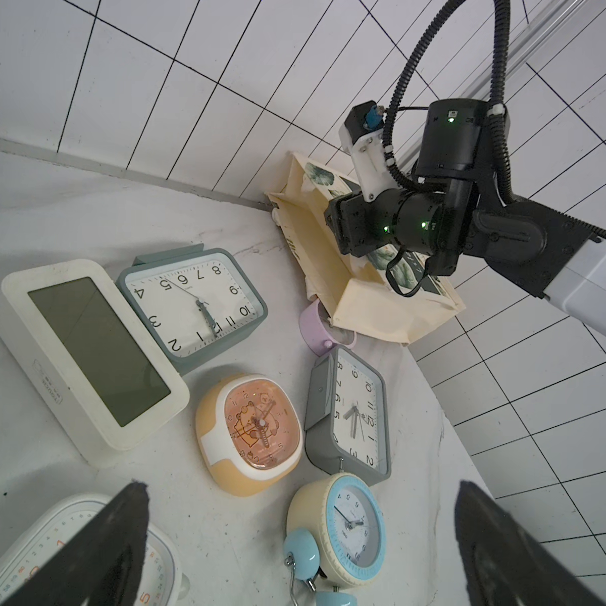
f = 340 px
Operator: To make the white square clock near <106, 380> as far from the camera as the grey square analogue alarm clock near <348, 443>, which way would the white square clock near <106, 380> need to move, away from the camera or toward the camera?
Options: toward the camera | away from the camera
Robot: away from the camera
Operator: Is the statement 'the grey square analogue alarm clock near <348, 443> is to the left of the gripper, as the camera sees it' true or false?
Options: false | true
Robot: false
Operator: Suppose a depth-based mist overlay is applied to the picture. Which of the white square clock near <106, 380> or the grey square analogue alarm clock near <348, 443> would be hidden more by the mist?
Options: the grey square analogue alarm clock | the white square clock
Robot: the grey square analogue alarm clock
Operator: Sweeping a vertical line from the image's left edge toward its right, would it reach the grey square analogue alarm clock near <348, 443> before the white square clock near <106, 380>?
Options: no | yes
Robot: no
